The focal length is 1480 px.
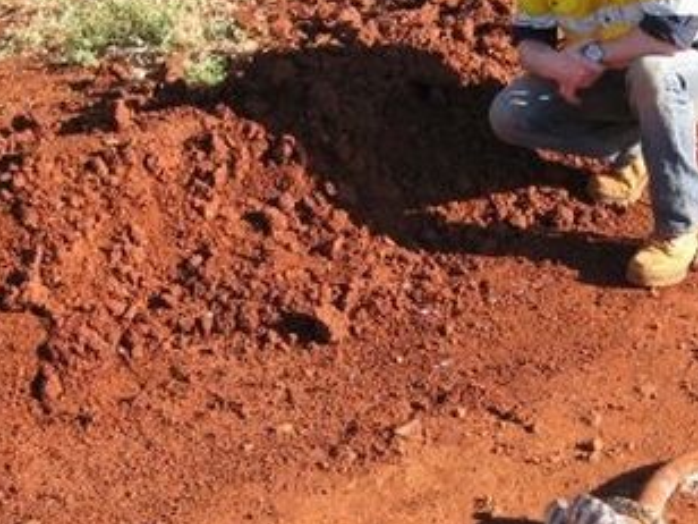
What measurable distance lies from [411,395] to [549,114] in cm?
131

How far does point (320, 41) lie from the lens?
6.45 meters

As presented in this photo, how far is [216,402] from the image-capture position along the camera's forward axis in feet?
15.4

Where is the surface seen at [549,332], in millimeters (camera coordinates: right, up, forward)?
(668, -235, 4894)

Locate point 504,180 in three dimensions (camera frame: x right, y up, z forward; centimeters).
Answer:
(60, 32, 571)

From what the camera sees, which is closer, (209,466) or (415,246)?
(209,466)

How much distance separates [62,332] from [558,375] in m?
1.59

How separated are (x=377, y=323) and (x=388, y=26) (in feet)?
6.14

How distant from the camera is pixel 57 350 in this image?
15.8ft

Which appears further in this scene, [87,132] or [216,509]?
[87,132]

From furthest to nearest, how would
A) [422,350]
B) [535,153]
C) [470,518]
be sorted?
[535,153] → [422,350] → [470,518]

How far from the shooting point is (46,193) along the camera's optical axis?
5130 millimetres

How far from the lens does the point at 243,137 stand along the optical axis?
5.50m

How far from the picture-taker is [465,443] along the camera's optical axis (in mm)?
4379

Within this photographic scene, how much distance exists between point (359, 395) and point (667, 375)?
974mm

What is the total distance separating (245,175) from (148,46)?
5.97ft

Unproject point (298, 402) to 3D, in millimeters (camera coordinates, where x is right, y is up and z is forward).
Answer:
(-155, -437, 4658)

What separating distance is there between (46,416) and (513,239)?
5.88 feet

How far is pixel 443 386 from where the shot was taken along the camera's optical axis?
4666 mm

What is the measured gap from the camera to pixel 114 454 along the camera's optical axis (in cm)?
448

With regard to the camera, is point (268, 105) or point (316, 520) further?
point (268, 105)

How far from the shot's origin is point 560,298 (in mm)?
5081

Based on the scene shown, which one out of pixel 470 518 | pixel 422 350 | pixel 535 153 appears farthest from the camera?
pixel 535 153
